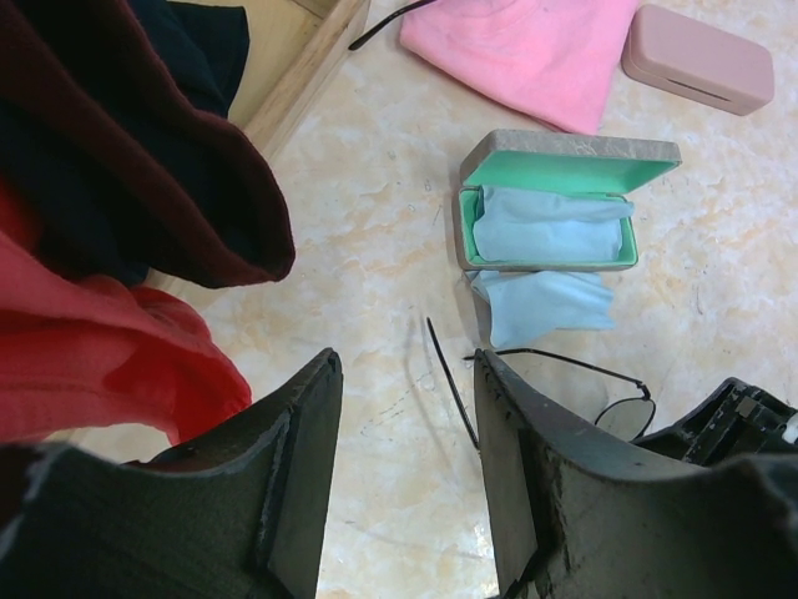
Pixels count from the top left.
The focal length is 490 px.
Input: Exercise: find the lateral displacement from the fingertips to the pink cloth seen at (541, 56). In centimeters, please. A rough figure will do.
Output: Right: 12 cm
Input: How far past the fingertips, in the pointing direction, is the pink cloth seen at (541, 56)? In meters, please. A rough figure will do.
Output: Approximately 0.36 m
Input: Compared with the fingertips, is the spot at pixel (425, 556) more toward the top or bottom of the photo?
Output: Bottom
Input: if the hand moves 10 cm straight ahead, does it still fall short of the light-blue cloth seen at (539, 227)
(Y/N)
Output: Y
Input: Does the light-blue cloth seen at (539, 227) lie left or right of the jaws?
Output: Right
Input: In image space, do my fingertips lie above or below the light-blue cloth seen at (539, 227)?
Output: Below
